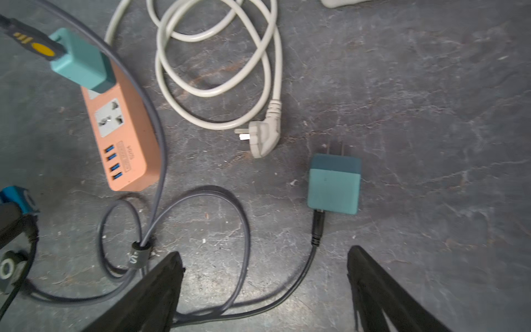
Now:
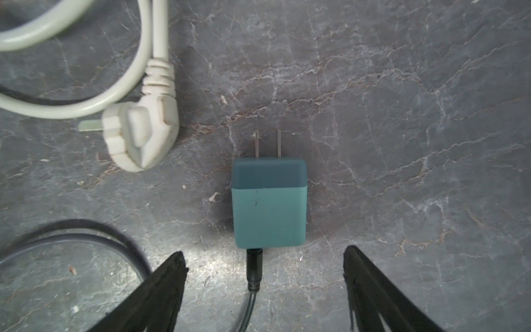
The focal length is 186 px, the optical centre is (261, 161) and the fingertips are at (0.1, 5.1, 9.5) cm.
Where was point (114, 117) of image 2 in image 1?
[254, 126]
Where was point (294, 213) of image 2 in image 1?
[349, 191]
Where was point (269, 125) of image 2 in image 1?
[333, 139]
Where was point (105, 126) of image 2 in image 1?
[250, 130]
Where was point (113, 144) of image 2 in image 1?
[252, 139]
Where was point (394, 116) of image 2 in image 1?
[432, 138]
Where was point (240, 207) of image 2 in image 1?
[315, 180]
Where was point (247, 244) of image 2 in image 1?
[317, 207]
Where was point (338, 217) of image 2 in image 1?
[385, 209]
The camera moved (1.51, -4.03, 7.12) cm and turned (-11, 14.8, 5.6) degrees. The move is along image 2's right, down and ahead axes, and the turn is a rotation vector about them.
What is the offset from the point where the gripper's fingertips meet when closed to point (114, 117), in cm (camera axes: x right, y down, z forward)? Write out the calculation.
Same point in image 1: (254, 126)
Lens distortion: small
Without the rotation = (254, 126) rotated by (11, -14.8, -5.6) degrees = (197, 88)
Parallax in x = 197 - 114 = 83 px
Pixels from centre = 197 - 261 = -64 px
Depth = (focal length * move right - pixels from centre * move ahead) / parallax = (186 * 1.51 - (-64) * 7.12) / 83 = (280.86 - (-455.68)) / 83 = 736.54 / 83 = 8.9 cm
Right of the camera: about -7.0 cm
Down from the camera: about -1.9 cm
Offset = (right, down, depth) - fingertips = (-7.0, -1.9, 8.9) - (0.1, 5.1, 9.5) = (-7.1, -7.0, -0.6) cm
Would closing now pinch that exact spot? no
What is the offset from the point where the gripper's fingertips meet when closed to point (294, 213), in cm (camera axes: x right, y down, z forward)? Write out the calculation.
Same point in image 1: (349, 191)
Lens distortion: small
Without the rotation = (349, 191) rotated by (11, -14.8, -5.6) degrees = (296, 148)
Parallax in y = 148 - 213 = -65 px
Pixels from centre = 148 - 161 = -13 px
Depth = (focal length * move down - pixels from centre * move ahead) / parallax = (186 * (-4.03) - (-13) * 7.12) / (-65) = (-749.58 - (-92.56)) / (-65) = -657.02 / (-65) = 10.1 cm
Right of the camera = (x - centre x) * depth / focal length = (294 - 261) * 10.1 / 186 = 1.8 cm
Down from the camera = (y - centre y) * depth / focal length = (213 - 161) * 10.1 / 186 = 2.8 cm
Offset = (right, down, depth) - fingertips = (1.8, 2.8, 10.1) - (0.1, 5.1, 9.5) = (1.7, -2.3, 0.6) cm
Would closing now pinch that exact spot? no
